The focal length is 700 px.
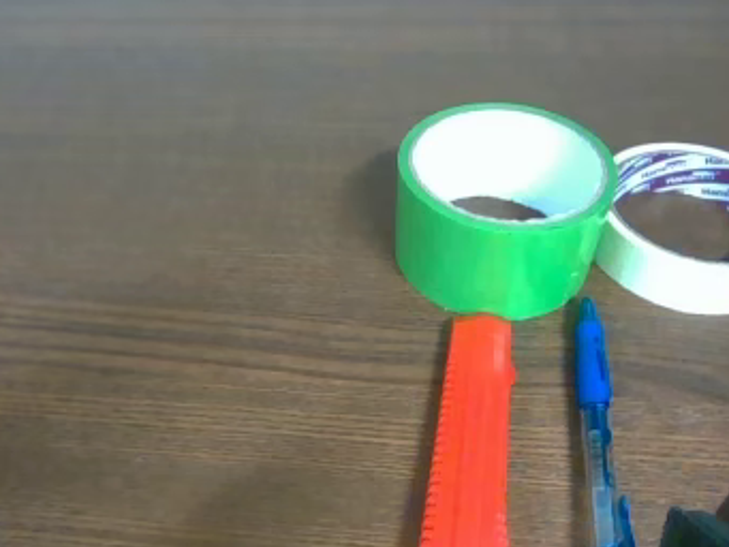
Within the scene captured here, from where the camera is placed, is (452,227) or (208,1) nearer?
(452,227)

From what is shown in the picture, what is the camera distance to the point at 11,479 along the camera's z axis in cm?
24.1

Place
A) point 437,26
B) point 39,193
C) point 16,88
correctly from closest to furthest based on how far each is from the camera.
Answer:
point 39,193 → point 16,88 → point 437,26

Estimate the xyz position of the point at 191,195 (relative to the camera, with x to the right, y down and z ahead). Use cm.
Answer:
(-9.0, -4.0, 35.6)

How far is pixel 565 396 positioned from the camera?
269 millimetres

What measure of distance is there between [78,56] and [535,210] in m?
0.32

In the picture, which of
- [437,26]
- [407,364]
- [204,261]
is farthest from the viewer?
[437,26]

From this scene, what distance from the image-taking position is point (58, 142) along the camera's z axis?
39.1 centimetres

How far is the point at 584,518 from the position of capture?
234 millimetres

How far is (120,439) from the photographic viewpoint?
0.833ft

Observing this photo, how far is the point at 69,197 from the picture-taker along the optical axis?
0.35 meters

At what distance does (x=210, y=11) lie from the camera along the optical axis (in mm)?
507

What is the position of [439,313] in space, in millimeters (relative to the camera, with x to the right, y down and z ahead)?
(32, 17, 299)

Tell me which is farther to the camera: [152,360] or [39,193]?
[39,193]

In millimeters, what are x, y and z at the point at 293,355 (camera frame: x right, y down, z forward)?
(-29, 34, 282)

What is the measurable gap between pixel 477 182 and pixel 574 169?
0.05 m

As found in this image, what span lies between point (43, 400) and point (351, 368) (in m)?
0.12

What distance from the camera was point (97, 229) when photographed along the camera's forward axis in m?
0.34

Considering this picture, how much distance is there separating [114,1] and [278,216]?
0.29 metres

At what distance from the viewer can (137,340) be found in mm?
287

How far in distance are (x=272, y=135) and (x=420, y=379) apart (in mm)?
185

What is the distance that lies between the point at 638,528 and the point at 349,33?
1.214 ft
